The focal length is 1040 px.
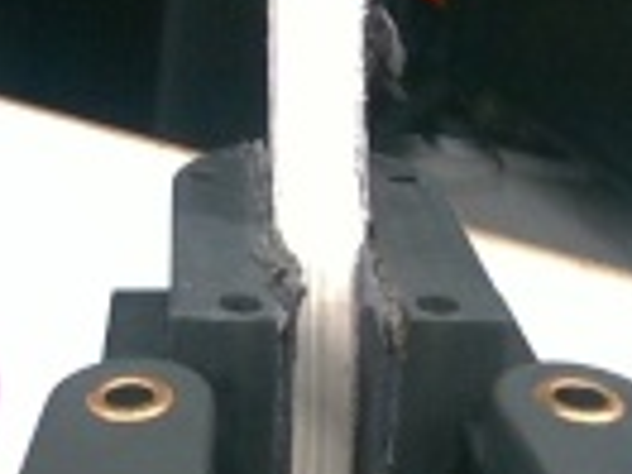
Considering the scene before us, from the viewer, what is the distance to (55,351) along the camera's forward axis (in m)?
0.404

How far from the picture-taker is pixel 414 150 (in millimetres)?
2034

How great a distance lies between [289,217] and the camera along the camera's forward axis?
89mm

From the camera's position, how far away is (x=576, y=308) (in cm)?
46.3

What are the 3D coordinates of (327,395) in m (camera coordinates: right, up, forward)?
(0.001, -0.013, 0.088)

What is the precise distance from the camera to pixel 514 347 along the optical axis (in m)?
0.082

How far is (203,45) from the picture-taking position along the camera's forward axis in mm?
1504

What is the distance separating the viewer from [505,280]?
479 millimetres

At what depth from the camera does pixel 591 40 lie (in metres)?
1.754

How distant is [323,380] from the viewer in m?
0.088
